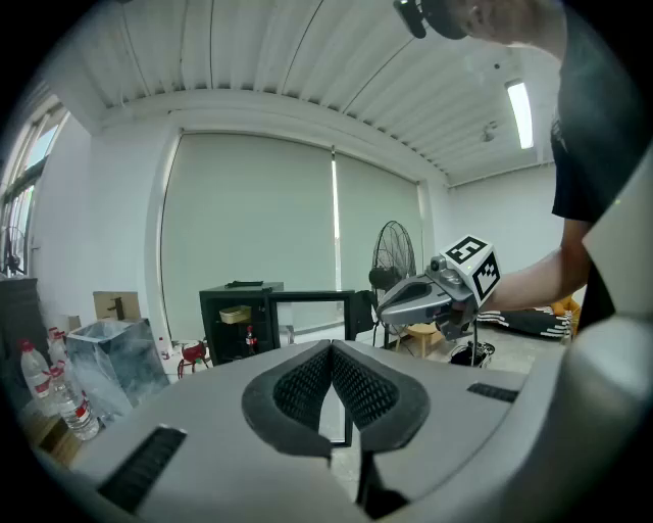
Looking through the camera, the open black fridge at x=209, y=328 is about 62.9 centimetres away.
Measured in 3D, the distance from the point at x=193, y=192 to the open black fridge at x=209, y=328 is 124.8 centimetres.
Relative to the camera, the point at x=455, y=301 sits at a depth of 16.9 centimetres.
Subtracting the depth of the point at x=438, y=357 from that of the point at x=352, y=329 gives -84.3 centimetres.
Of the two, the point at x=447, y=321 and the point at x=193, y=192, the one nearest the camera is the point at x=447, y=321.
